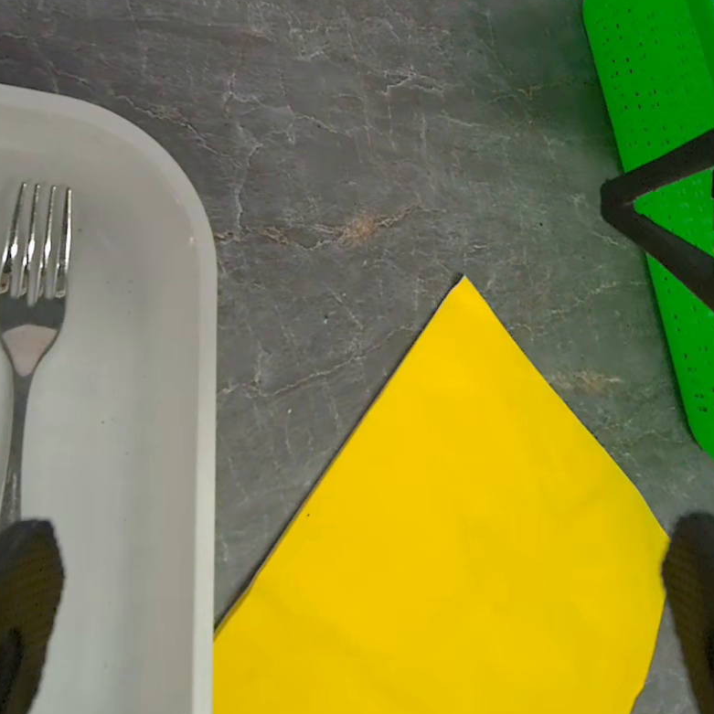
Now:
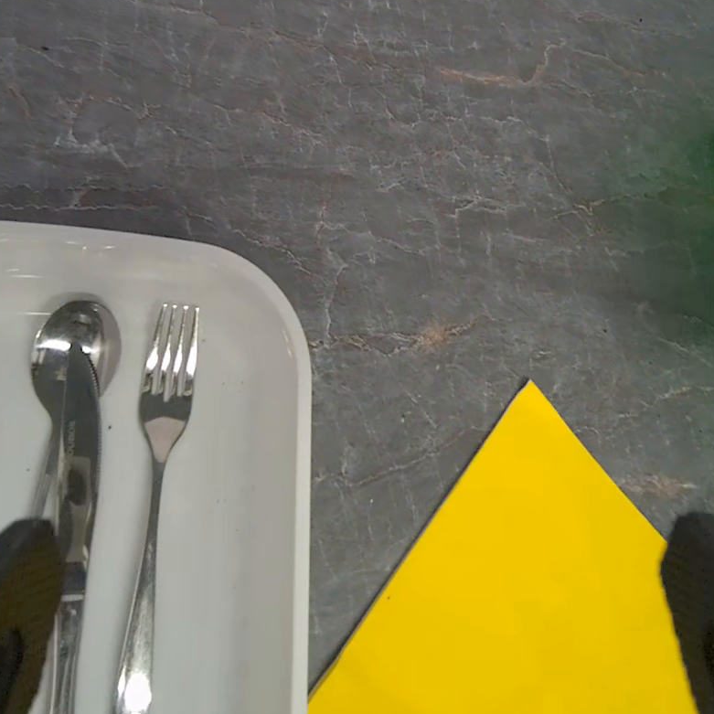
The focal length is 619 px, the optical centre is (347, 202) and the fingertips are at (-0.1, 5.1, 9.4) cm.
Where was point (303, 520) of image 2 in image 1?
[207, 441]
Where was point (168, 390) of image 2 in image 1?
[34, 291]
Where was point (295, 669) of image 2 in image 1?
[199, 606]
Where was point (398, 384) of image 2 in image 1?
[320, 281]
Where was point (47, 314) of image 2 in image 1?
out of view
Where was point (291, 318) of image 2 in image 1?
[192, 202]
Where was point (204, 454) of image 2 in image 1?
[82, 367]
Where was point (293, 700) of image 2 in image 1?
[196, 639]
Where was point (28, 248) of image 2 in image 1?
out of view
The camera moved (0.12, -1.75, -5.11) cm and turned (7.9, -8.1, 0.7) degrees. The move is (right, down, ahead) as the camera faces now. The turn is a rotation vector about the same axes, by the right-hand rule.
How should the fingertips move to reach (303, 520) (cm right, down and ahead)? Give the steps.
In image 1: (207, 441)
Lens distortion: small, but non-square pixels can throw off triangulation
Depth by eye ≈ 23.8 cm
Right of the camera ≈ -1.7 cm
Down from the camera ≈ 11.4 cm
Offset = (right, down, depth) − fingertips = (-1.7, 11.4, 23.8) − (-0.1, 5.1, 9.4) = (-1.6, 6.3, 14.4) cm
Would closing now pinch that exact spot? no
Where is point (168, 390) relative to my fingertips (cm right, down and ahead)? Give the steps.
In image 1: (34, 291)
Lens distortion: small
With the camera's turn undone = (34, 291) rotated by (-7.9, 8.1, -0.7) degrees = (132, 376)
Shift in x = 132 − 168 = -36 px
Pixels from centre = 132 − 347 = -215 px
Depth = (focal length × move right − pixels from centre × move ahead) / shift = (619 × 0.12 − (-215) × (-5.11)) / (-36) = (74.28 − 1098.65) / (-36) = -1024.37 / (-36) = 28.5 cm
Right of the camera ≈ -8.3 cm
Down from the camera ≈ 8.1 cm
Offset = (right, down, depth) − fingertips = (-8.3, 8.1, 28.5) − (-0.1, 5.1, 9.4) = (-8.2, 3.0, 19.1) cm
Would closing now pinch that exact spot? no
